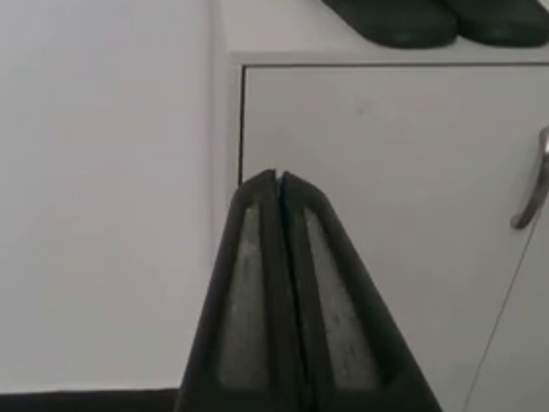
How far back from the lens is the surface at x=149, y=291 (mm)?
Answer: ~894 mm
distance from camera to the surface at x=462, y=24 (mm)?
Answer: ~445 mm
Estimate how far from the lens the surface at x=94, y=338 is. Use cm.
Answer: ~93.5 cm
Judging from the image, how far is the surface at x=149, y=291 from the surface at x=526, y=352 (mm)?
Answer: ~495 mm
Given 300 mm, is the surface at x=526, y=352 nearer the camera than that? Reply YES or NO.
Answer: NO
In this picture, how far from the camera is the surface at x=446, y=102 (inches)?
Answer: ~17.9 in
